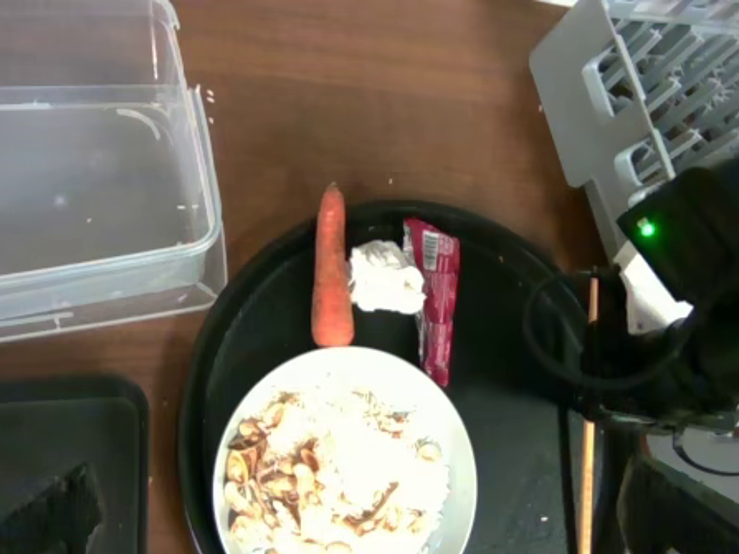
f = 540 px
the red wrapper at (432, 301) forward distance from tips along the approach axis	31.9cm
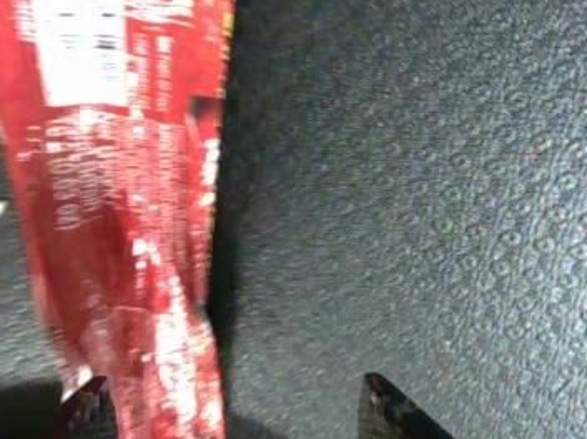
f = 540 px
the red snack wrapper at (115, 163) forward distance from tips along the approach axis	2.3cm
